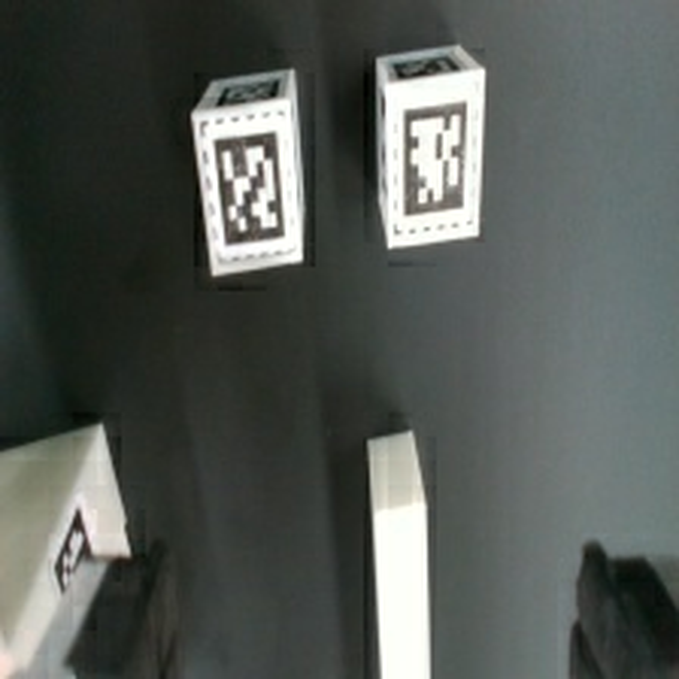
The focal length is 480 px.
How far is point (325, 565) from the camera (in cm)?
23.3
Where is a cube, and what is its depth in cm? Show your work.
Pixel: (428, 101)
Edges: (380, 147), (480, 147)
Size in pixels = 480 - 380 = 100 px
True size ~ 3.2 cm
Distance = focal length * true size / size in pixels = 480 * 3.2 / 100 = 15.4 cm
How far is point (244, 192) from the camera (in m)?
0.155
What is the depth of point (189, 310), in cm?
19.7
